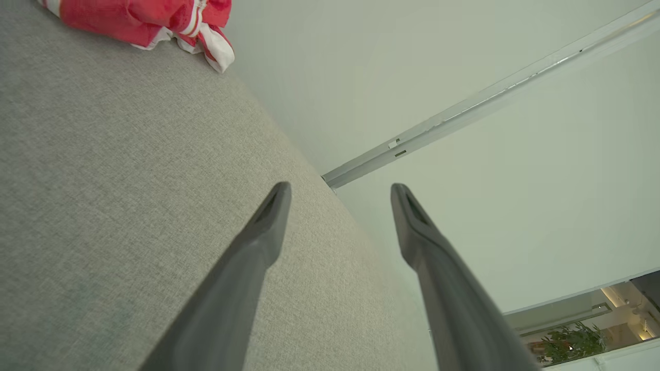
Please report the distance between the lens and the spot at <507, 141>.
70.8 centimetres.
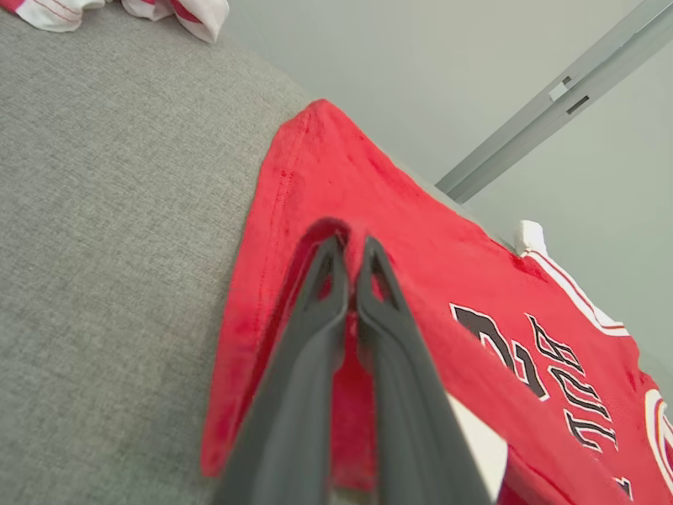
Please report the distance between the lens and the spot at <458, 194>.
73.4 centimetres.
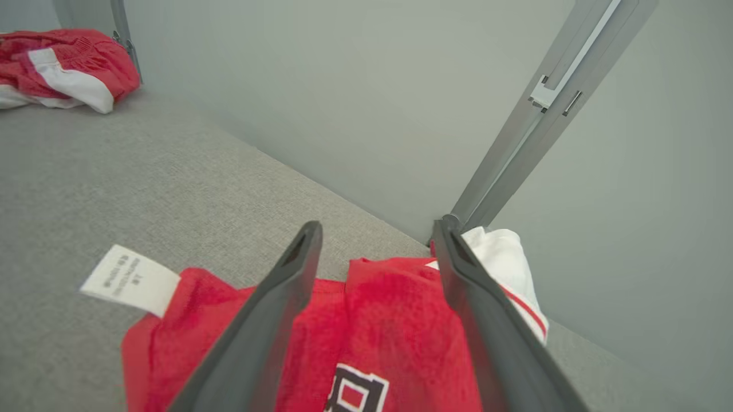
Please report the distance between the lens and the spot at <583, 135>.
38.3 centimetres.
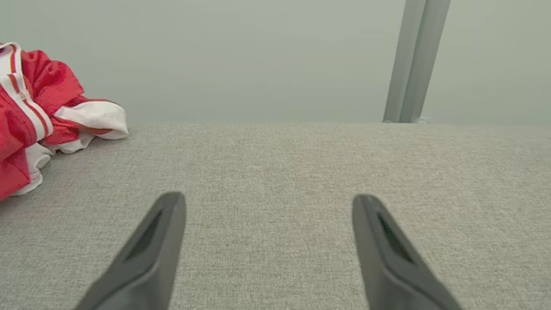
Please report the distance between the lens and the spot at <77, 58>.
68.7 centimetres.
